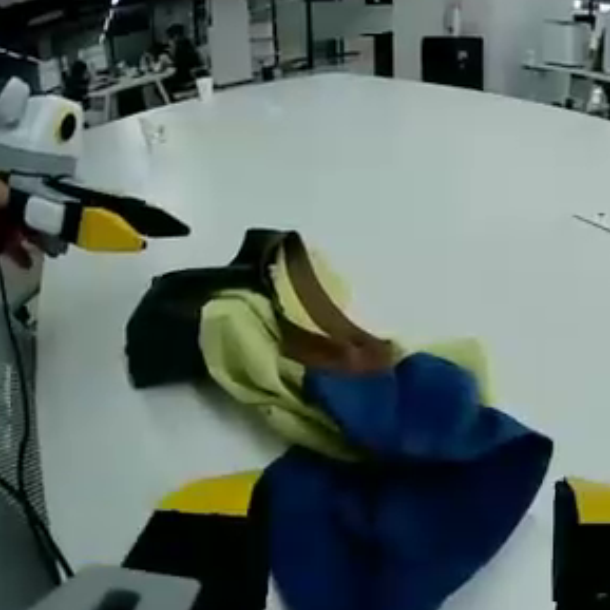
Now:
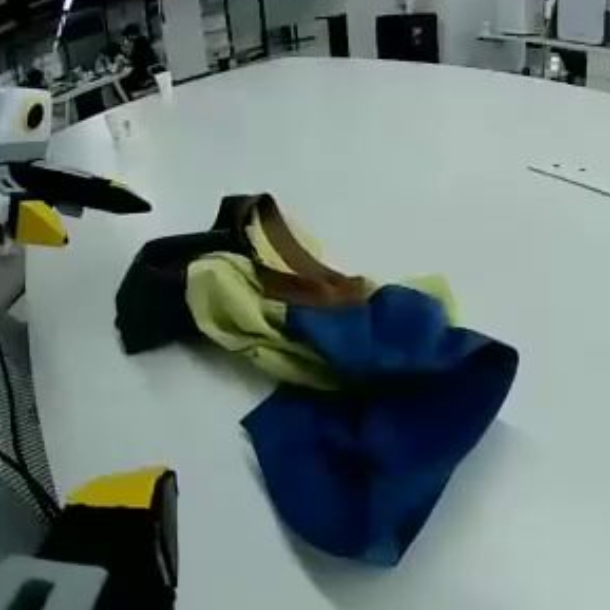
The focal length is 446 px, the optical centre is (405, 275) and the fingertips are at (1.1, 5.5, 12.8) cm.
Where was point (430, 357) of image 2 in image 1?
[459, 442]
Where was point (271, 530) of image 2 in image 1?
[273, 605]
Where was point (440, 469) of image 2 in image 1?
[458, 568]
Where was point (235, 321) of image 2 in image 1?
[248, 375]
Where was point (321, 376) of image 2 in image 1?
[338, 446]
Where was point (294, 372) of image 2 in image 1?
[308, 436]
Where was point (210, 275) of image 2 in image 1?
[225, 321]
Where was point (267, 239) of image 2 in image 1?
[290, 284]
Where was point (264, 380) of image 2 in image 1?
[276, 439]
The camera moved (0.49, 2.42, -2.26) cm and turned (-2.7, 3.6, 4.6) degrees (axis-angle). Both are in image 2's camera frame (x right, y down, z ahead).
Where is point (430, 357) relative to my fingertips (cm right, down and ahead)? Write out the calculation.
Match in image 1: (459, 442)
Lens distortion: too large to triangulate
Depth ~ 21.1 cm
Right of the camera = (x - centre x) * depth / focal length = (430 - 405) * 21.1 / 446 = 1.2 cm
Down from the camera = (y - centre y) * depth / focal length = (357 - 275) * 21.1 / 446 = 3.9 cm
From the fingertips = (right, down, depth) - fingertips = (1.2, 3.9, 21.1) - (1.1, 5.5, 12.8) = (0.1, -1.6, 8.3) cm
Is that point where the fingertips would close? no
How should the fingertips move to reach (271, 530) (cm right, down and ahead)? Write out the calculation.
Match in image 1: (273, 605)
Lens distortion: too large to triangulate
Depth ~ 18.0 cm
Right of the camera ~ -6.4 cm
Down from the camera ~ 12.1 cm
From the fingertips = (right, down, depth) - fingertips = (-6.4, 12.1, 18.0) - (1.1, 5.5, 12.8) = (-7.5, 6.6, 5.2) cm
Is that point where the fingertips would close? no
